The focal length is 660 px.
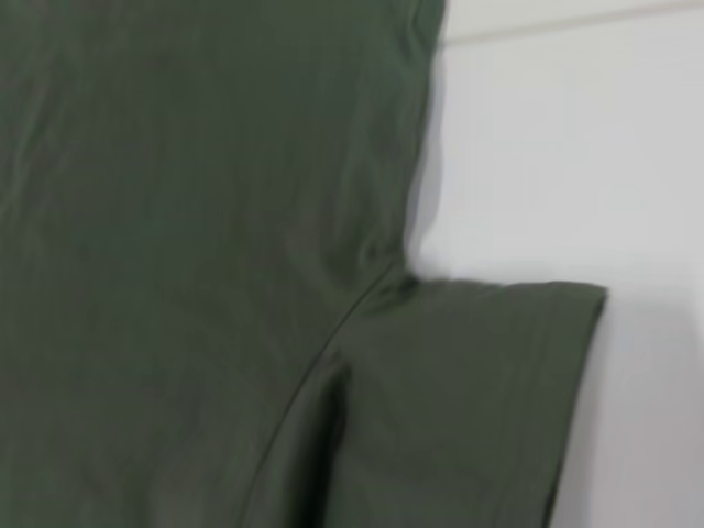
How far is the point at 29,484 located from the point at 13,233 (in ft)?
0.513

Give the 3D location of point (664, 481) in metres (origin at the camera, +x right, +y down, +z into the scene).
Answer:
(0.103, 0.073, 0.227)

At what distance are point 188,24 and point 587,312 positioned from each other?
0.318 m

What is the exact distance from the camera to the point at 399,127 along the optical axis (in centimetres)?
33.9

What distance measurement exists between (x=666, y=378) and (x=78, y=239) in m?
0.304

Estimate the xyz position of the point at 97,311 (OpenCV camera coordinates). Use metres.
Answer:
(-0.135, 0.024, 0.346)

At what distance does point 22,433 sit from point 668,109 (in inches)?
13.13

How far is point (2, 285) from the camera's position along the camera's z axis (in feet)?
1.239

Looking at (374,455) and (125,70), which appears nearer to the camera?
(374,455)

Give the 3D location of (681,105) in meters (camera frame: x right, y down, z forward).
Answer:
(0.140, -0.070, 0.293)

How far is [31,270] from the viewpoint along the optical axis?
0.377 meters

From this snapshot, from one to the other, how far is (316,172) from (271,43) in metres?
0.107

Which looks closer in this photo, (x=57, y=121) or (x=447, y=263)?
(x=447, y=263)

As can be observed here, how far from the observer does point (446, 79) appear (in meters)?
0.345

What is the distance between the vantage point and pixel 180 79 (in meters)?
0.412

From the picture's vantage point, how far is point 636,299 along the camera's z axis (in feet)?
0.850

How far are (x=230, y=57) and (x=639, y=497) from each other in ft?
1.057

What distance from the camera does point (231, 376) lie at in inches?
11.88

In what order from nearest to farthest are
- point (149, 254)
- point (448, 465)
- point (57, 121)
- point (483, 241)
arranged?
point (448, 465) < point (483, 241) < point (149, 254) < point (57, 121)

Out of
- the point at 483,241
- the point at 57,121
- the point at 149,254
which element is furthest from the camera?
the point at 57,121

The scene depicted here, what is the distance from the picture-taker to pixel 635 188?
28.1 centimetres

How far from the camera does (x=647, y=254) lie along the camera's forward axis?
266 millimetres

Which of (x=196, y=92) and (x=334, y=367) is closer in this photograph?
(x=334, y=367)
